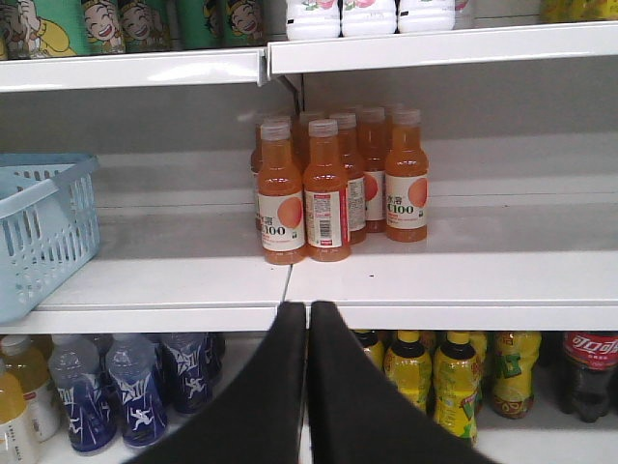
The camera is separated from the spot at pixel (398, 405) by 7.4 cm.
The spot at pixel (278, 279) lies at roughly 64.3 cm from the camera.
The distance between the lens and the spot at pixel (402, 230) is 72.7 cm.
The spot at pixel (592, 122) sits 80.8 cm from the camera.
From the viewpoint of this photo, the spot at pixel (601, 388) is 73.2 cm away.
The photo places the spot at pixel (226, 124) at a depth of 86.4 cm.
